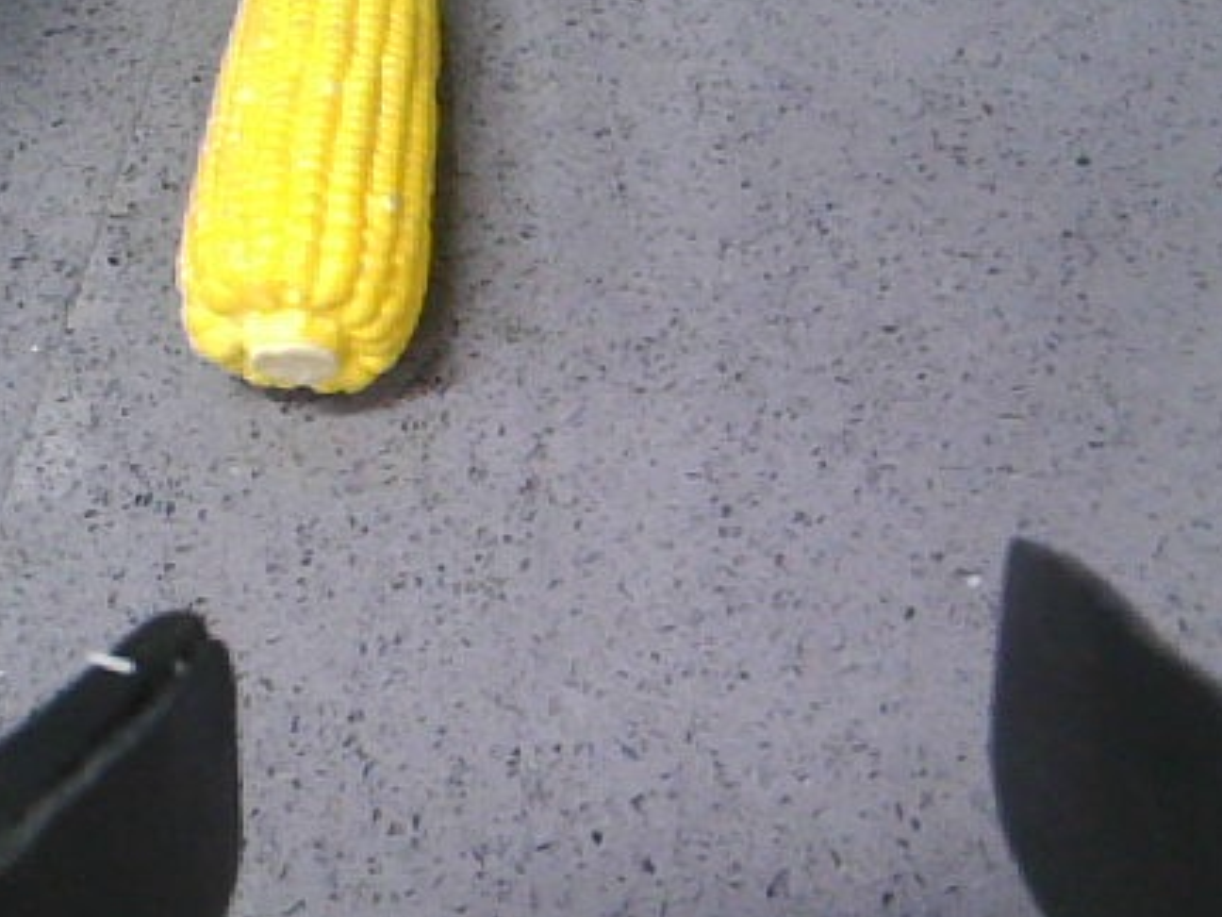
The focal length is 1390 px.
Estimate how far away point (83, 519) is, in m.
0.29
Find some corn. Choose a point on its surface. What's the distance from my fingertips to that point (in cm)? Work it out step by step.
Where the fingertips would meet: at (632, 703), depth ≈ 11.7 cm
Corn: at (306, 219), depth ≈ 28.1 cm
Ahead = object depth − fingertip depth = 28.1 − 11.7 = 16.4 cm
Right of the fingertips ≈ -6.1 cm
Down from the fingertips ≈ -5.2 cm
Distance = √(ahead² + right² + down²) = √(16.4² + (-6.1)² + (-5.2)²) = 18.3 cm
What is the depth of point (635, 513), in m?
0.29
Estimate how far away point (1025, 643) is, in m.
0.11
